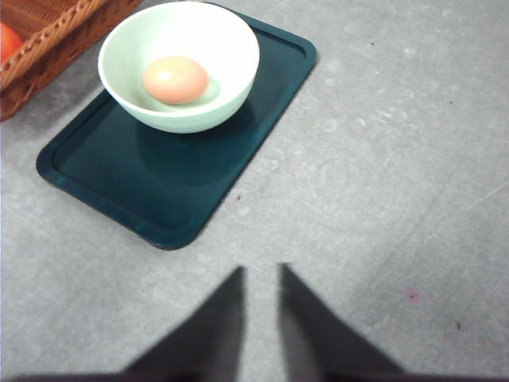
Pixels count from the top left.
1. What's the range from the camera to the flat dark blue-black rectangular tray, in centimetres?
Maybe 31.6 cm.
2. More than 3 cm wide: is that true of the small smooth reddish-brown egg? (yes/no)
yes
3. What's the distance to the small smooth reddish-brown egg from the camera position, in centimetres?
The depth is 31.7 cm.
